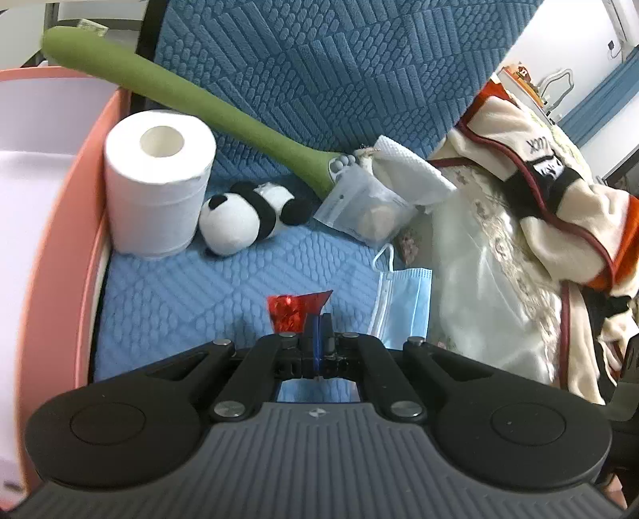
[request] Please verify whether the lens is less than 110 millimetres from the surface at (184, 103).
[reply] No.
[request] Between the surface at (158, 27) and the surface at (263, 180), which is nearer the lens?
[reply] The surface at (158, 27).
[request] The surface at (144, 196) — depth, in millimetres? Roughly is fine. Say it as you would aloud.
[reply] One hundred eighty-six millimetres.
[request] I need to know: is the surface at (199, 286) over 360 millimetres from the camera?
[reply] No.
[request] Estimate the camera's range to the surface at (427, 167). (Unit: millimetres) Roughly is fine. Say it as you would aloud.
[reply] Three hundred thirty-five millimetres.
